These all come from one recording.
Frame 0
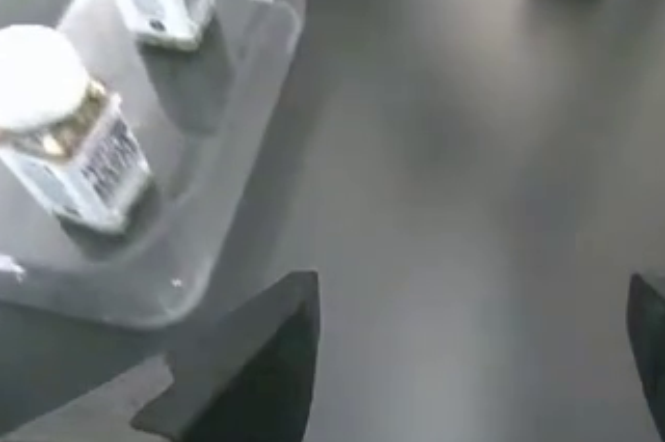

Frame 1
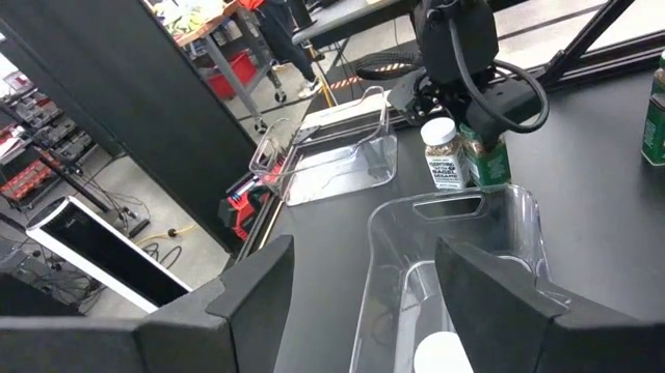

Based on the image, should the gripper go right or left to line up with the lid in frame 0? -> Left
